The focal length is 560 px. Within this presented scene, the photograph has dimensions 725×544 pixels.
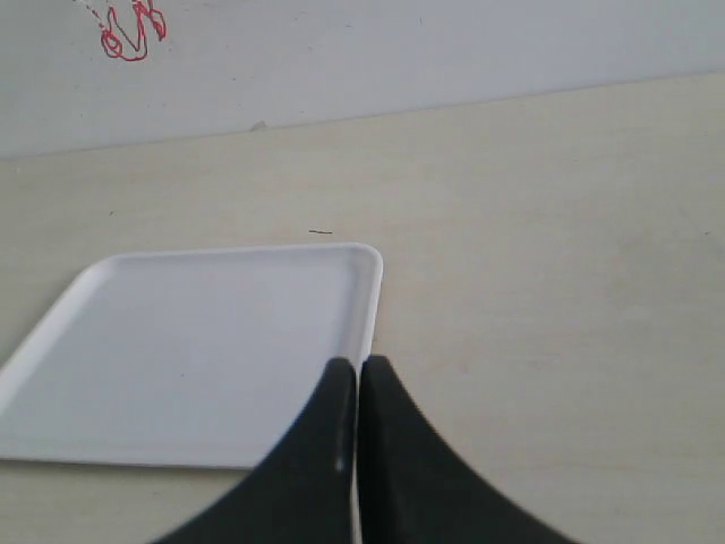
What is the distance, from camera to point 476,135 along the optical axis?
587 mm

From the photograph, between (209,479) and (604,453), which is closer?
(604,453)

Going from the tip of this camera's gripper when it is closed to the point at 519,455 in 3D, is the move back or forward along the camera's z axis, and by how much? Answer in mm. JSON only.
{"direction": "forward", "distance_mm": 168}

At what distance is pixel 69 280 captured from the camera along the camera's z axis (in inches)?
19.17

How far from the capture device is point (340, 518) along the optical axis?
0.06 metres

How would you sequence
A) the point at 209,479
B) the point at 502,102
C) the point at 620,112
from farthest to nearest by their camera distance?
the point at 502,102, the point at 620,112, the point at 209,479

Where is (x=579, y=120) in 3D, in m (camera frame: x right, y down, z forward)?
(0.224, -0.132, 0.576)

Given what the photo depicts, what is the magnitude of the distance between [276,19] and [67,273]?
0.34 metres

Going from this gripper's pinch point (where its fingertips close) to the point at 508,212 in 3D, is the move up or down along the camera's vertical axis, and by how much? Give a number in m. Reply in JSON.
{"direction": "up", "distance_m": 0.063}

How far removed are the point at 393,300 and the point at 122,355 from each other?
7.67 inches

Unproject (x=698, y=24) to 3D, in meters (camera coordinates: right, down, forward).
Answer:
(0.353, -0.236, 0.590)

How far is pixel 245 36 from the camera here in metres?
0.63

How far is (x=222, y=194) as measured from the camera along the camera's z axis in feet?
1.88

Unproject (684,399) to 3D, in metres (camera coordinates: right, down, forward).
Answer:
(0.171, 0.079, 0.298)

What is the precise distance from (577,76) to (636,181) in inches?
8.41

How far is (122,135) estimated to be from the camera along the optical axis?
2.347 ft

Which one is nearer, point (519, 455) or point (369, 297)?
point (519, 455)

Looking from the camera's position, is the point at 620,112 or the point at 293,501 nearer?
the point at 293,501

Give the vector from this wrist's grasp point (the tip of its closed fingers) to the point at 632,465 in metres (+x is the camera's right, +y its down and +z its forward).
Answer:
(0.133, 0.073, 0.154)

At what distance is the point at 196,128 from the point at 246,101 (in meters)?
0.08

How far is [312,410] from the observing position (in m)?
0.09

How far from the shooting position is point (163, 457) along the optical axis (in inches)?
12.67

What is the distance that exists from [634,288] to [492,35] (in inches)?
13.93

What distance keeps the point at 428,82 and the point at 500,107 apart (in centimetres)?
8.6

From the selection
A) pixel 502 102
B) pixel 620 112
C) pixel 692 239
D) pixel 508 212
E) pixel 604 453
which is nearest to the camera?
pixel 604 453

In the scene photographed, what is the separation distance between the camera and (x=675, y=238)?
1.324ft

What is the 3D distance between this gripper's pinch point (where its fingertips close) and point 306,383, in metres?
0.24
